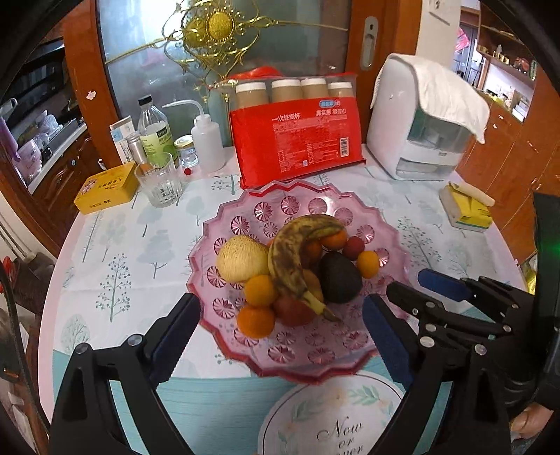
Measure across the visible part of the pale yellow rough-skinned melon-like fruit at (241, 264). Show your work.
Actual span ≈ 5.4 cm
Edges: (241, 235), (242, 282)
Apparent span = √((242 − 241)² + (282 − 235)²) = 47 px
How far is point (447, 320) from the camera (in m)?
0.095
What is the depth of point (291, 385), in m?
0.220
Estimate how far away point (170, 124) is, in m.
0.421
